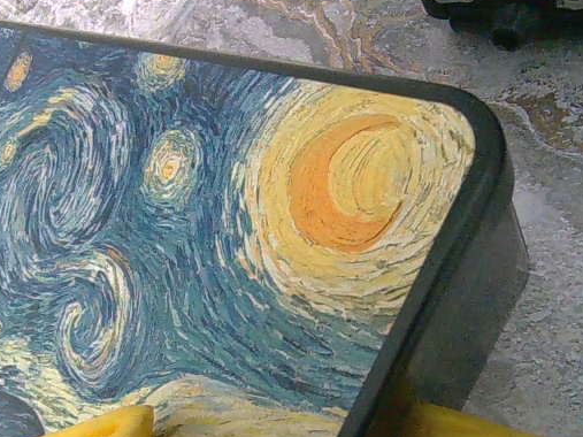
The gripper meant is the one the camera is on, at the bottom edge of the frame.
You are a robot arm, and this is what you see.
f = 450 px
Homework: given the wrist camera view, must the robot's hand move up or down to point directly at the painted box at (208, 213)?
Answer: up
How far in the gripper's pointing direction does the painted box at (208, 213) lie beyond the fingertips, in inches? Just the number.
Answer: 1.0
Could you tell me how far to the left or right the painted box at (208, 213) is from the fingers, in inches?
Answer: left by 0.7
